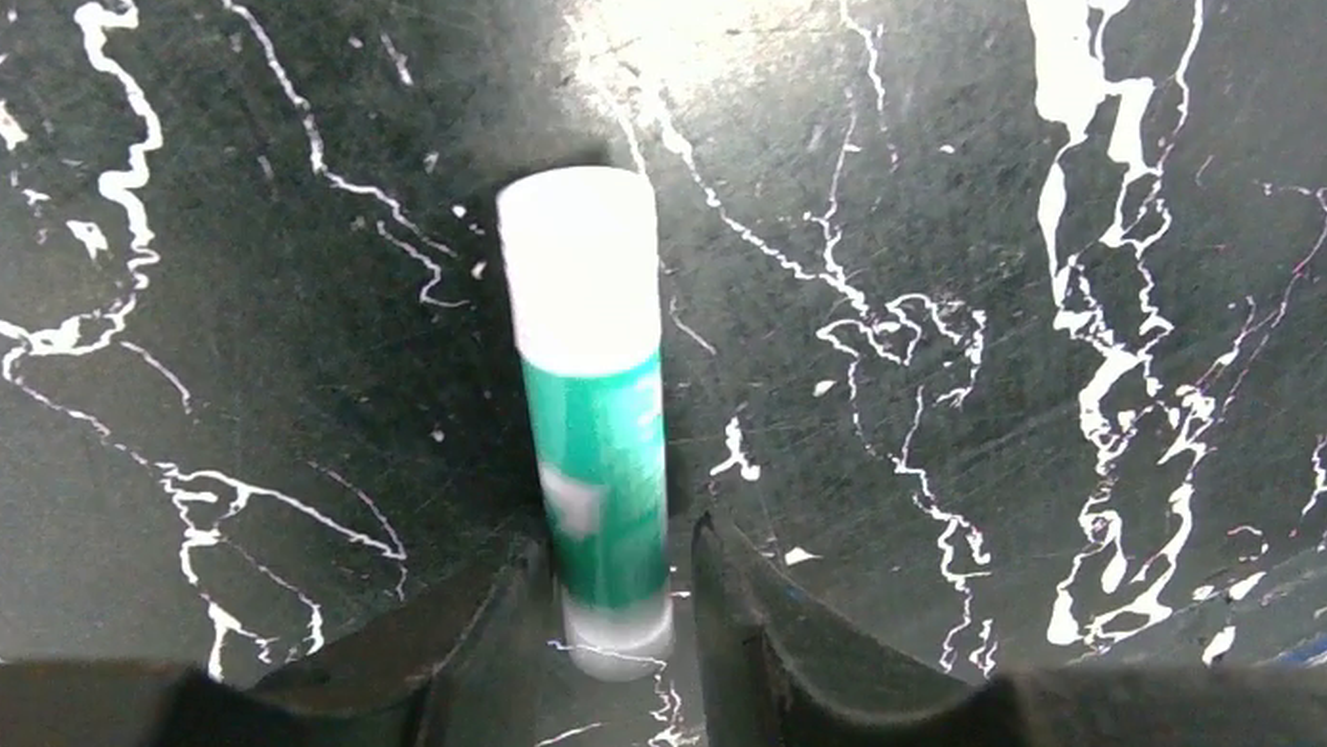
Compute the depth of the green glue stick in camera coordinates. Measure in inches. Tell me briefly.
It's about 4.6 inches away.
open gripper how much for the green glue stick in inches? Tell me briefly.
Around 0.8 inches, I'd say.
